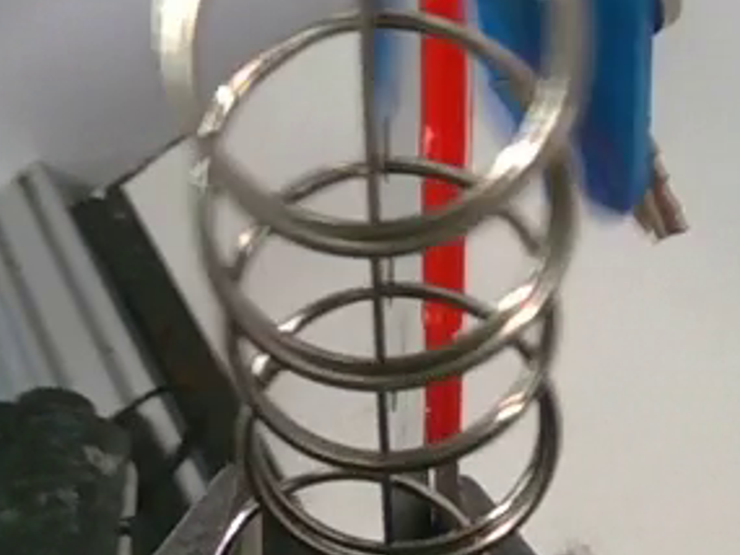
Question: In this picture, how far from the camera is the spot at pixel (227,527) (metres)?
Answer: 0.116

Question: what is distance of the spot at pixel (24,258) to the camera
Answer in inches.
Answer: 26.4

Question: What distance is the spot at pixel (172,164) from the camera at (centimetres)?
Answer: 66.3

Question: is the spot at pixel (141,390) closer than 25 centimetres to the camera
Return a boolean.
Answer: false

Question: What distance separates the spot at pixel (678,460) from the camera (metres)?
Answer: 0.453

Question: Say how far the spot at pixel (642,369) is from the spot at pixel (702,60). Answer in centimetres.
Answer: 16.5

